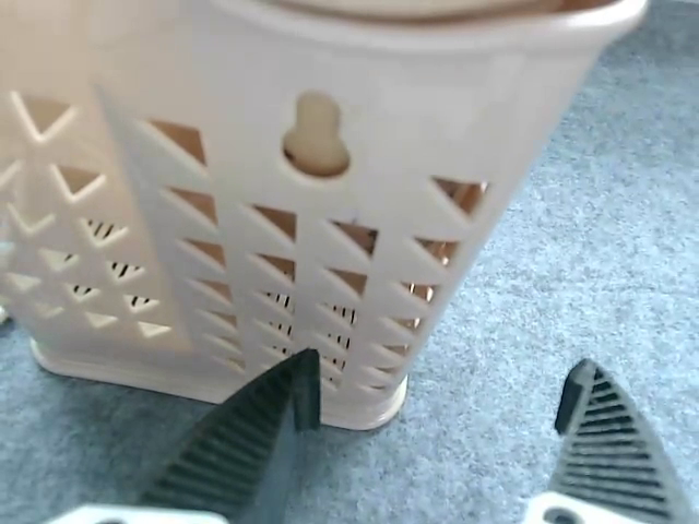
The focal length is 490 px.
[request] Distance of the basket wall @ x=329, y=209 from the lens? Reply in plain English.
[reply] The distance from the camera to the basket wall @ x=329, y=209 is 8.9 cm.
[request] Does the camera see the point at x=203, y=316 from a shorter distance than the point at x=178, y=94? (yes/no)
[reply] no
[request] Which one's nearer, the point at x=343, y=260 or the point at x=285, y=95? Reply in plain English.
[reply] Between the point at x=285, y=95 and the point at x=343, y=260, the nearer to the camera turns out to be the point at x=285, y=95.
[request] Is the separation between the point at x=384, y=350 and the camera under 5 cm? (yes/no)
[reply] no
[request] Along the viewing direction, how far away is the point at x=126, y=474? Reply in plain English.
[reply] Looking through the camera, the point at x=126, y=474 is about 16.4 cm away.
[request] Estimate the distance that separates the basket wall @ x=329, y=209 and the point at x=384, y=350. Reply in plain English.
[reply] In the real scene, the basket wall @ x=329, y=209 and the point at x=384, y=350 are separated by 5.9 cm, point to point.
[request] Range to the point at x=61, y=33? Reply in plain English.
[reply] The camera's distance to the point at x=61, y=33 comes out to 6.8 cm.
